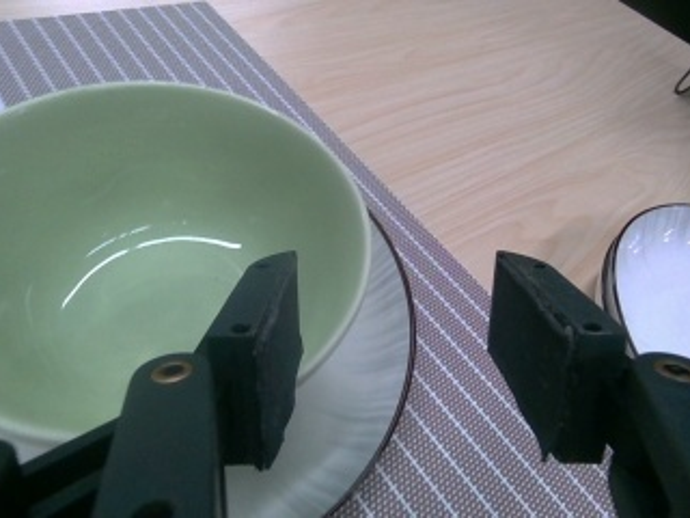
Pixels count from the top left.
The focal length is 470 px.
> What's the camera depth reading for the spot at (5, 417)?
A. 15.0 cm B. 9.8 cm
B.
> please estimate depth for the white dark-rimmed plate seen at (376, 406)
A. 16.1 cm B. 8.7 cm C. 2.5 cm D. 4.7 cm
A.
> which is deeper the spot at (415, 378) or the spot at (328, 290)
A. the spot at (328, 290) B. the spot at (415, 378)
B.
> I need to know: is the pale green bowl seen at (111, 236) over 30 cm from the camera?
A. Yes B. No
B.
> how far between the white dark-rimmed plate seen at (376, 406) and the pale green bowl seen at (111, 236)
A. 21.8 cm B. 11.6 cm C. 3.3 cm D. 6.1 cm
B.
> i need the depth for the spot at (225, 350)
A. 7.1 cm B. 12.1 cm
A.
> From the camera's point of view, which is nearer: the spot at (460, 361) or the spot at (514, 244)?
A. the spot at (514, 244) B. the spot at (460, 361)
B.
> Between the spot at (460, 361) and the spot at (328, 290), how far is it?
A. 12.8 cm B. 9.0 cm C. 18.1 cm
B.
